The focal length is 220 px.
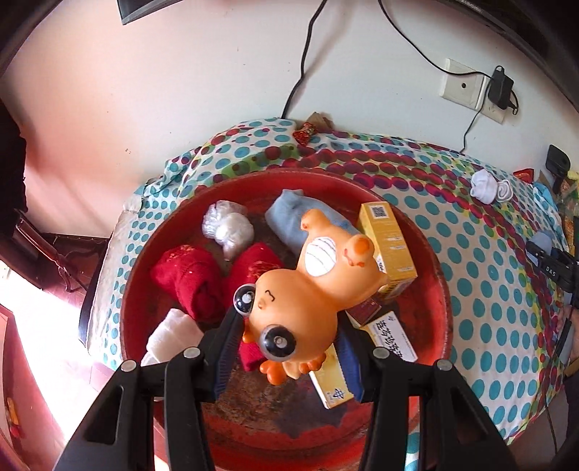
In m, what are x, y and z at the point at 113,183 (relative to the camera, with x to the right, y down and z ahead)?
(-0.587, -0.228, 0.564)

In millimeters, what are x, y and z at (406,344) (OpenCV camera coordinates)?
(99, 77, 152)

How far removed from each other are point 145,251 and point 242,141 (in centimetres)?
22.6

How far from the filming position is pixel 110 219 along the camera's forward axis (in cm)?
76.3

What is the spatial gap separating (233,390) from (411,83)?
1.637 feet

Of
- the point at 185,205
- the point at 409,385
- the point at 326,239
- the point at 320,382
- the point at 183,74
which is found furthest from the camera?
the point at 183,74

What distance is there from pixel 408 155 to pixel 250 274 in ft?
1.13

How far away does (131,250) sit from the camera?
0.44m

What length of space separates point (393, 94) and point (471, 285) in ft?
1.08

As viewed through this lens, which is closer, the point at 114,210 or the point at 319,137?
the point at 319,137

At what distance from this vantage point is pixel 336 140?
35.1cm

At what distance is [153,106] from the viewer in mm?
345

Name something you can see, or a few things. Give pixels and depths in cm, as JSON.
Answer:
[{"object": "large round red basin", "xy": [443, 290], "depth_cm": 16.5}, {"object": "orange rubber cartoon-animal toy", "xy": [308, 290], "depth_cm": 10.1}, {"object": "pale blue sock", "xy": [289, 217], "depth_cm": 22.0}, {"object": "white sock roll", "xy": [169, 337], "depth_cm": 15.4}]

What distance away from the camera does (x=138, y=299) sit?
19.6cm

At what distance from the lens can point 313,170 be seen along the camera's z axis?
9.93 inches

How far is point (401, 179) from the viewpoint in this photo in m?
0.29

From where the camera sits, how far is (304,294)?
99 mm

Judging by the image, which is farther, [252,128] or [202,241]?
[252,128]
